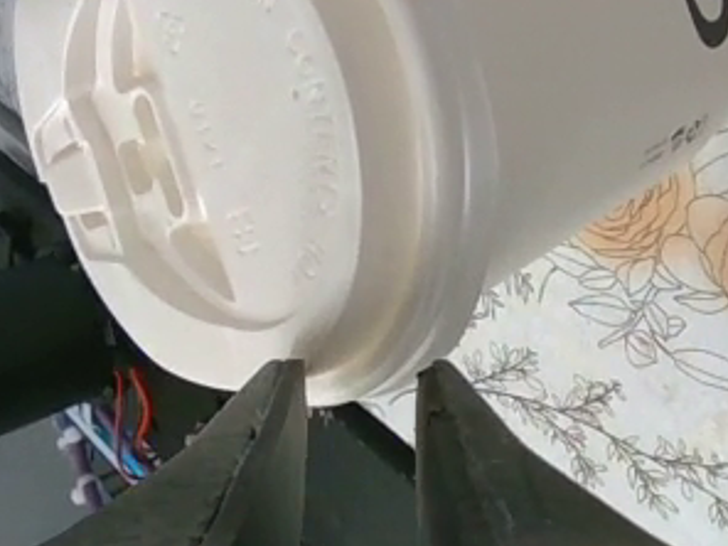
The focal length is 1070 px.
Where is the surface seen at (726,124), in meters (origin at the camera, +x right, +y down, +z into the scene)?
(0.076, -0.031, 0.224)

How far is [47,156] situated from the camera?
0.18m

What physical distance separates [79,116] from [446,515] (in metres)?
0.10

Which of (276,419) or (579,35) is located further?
(579,35)

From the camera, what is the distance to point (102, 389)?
1.429 feet

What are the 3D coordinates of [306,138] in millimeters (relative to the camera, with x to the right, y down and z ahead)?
(-8, -17, 137)

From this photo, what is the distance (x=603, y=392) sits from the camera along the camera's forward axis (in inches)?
10.59

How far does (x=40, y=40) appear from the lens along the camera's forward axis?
0.548 ft

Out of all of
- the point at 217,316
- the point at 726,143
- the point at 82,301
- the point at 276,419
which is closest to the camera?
the point at 276,419

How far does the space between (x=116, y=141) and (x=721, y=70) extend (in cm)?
11.2

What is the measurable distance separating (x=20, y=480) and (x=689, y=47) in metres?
0.46

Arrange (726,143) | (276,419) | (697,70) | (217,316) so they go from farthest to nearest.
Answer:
(726,143) → (697,70) → (217,316) → (276,419)

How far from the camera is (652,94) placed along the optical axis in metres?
0.18

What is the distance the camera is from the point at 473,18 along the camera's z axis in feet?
0.48

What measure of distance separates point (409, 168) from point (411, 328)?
2.3cm

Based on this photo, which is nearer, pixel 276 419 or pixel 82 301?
pixel 276 419

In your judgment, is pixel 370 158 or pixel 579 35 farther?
pixel 579 35

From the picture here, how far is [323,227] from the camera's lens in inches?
5.47

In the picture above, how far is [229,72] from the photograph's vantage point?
0.479ft

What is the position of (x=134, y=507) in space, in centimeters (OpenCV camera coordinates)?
(-2.1, 2.1, 9.7)

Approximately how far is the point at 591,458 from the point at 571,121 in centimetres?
14.0

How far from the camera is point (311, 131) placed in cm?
13.6
